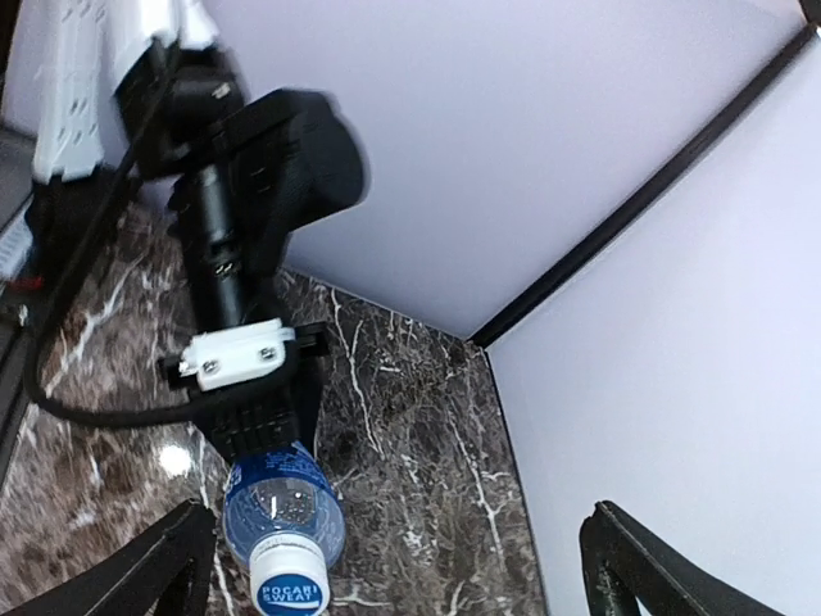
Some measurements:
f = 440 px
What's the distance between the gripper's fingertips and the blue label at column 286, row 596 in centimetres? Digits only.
8

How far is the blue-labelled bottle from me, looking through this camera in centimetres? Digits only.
16

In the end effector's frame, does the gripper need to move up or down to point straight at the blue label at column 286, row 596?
down

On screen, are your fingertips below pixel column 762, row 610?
no

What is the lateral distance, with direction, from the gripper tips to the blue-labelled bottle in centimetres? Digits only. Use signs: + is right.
-5

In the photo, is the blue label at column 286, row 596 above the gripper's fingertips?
no

